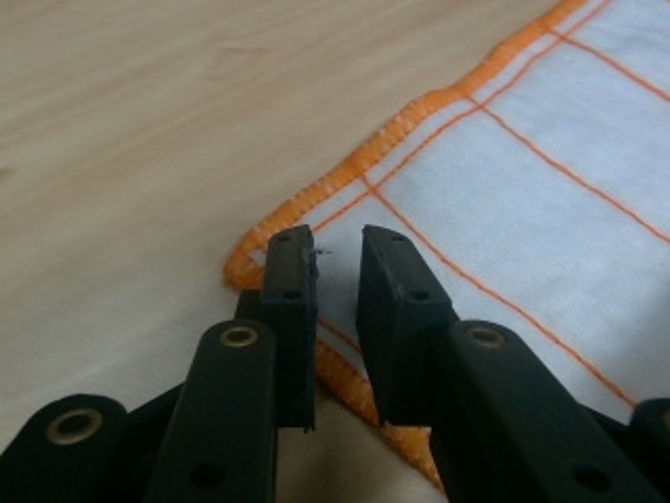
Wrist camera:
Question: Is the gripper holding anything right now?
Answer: The jaws are open over a corner of the cloth and don't appear to be gripping anything.

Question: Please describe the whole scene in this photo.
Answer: A black two-fingered gripper reaches in from the bottom of the view, over the corner of a pale cloth. The cloth has a stitched orange edge and thin orange lines crossing it. It lies on a light, wood-look surface.

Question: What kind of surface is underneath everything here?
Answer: A light wood-look surface

Question: Guess how far the cloth at pixel (x=583, y=135) is from the lens.
Answer: 14.2 cm.

Question: If you stretched a string from the spot at (x=68, y=214) straight to the cloth at pixel (x=583, y=135), how long would it be?
Answer: 15.0 cm.

Question: Checking: how far is the spot at (x=419, y=436) from my camera right now?
Answer: 10.1 cm.

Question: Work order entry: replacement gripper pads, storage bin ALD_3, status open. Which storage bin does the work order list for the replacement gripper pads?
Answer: ALD_3

Question: Length of the straight line joining the spot at (x=478, y=107) and the spot at (x=137, y=82)?
Answer: 10.6 cm.

